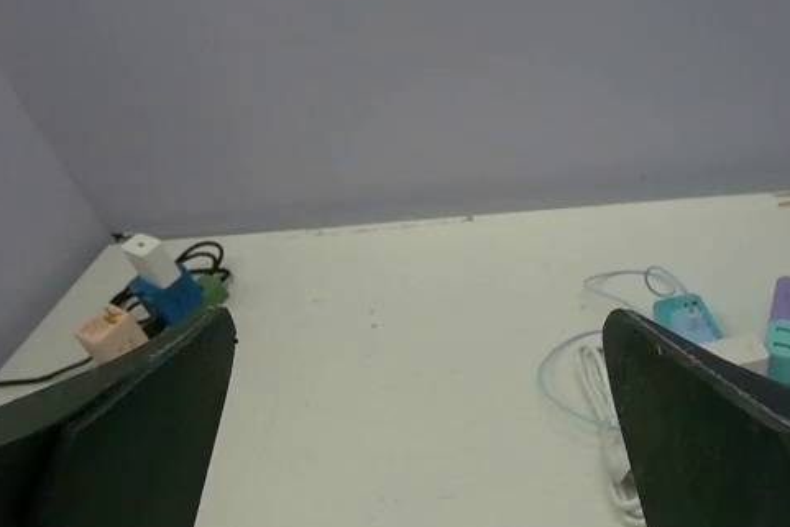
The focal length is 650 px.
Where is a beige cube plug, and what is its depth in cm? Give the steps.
Pixel: (112, 334)
Opposite edges: (87, 352), (133, 318)
Size in the image = √((133 − 87)² + (352 − 318)²) = 57 px
True size ≈ 6.5 cm
Distance = focal length × true size ÷ size in the image = 650 × 6.5 ÷ 57 = 74.1 cm
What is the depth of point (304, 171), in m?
0.969
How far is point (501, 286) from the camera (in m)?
0.779
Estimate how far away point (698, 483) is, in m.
0.098
